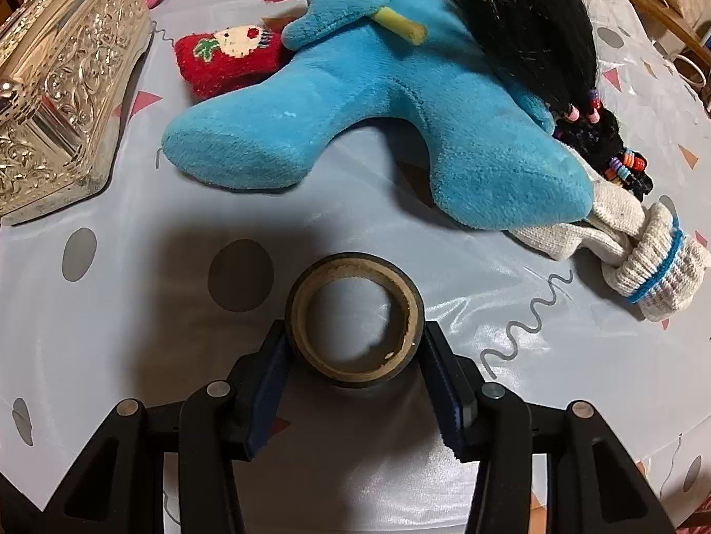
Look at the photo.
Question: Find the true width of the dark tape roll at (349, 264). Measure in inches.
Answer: My estimate is 2.0 inches.

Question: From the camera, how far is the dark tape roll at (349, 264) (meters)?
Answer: Roughly 0.120 meters from the viewpoint.

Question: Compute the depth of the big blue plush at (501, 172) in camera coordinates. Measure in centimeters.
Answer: Roughly 9.8 centimeters from the viewpoint.

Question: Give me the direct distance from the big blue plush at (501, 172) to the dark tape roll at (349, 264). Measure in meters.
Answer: Somewhere around 0.065 meters.

